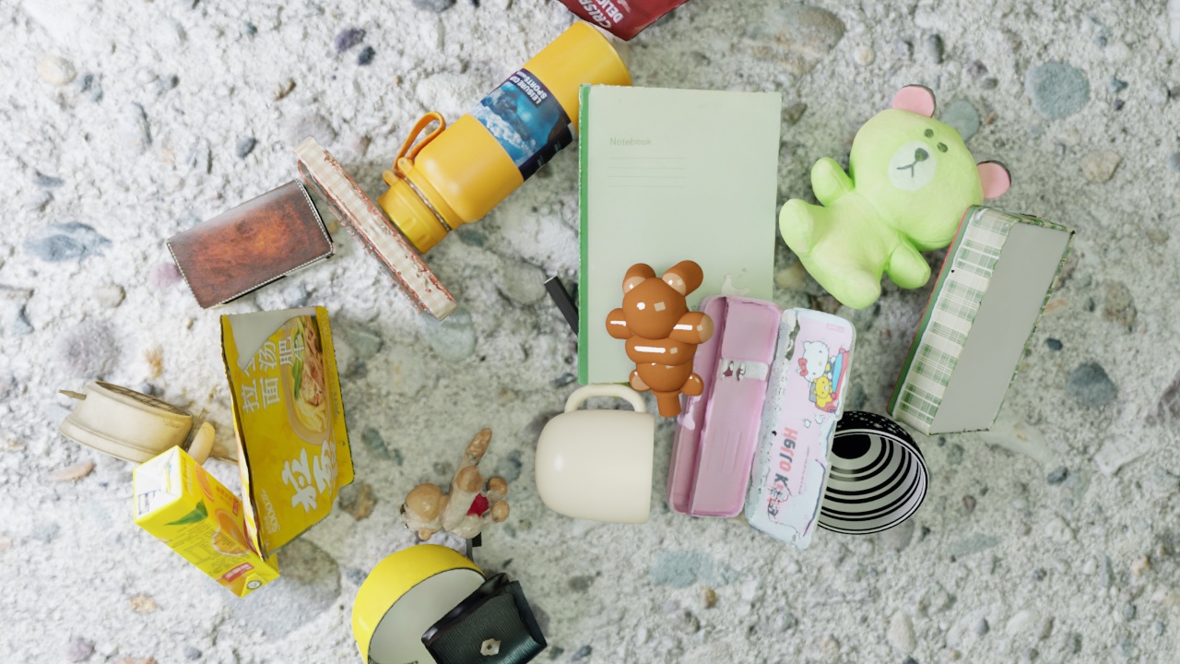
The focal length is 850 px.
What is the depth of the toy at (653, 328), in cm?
70.8
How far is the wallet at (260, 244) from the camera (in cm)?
72.5
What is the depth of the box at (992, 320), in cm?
75.4
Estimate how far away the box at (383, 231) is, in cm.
71.3
